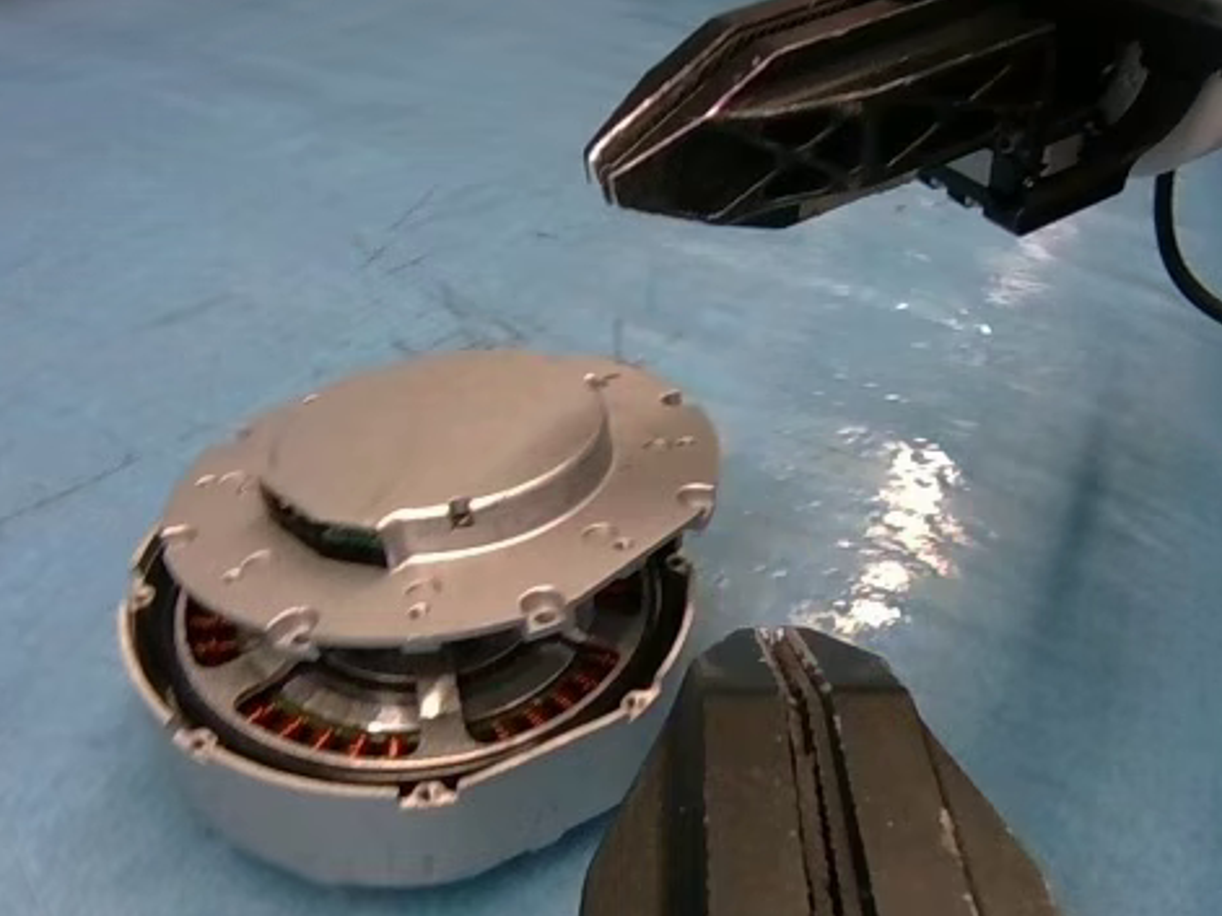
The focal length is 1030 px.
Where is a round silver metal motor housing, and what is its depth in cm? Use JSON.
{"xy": [408, 611], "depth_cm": 14.4}
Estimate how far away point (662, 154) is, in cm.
14.7
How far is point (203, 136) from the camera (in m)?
0.39
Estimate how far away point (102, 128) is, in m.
0.39
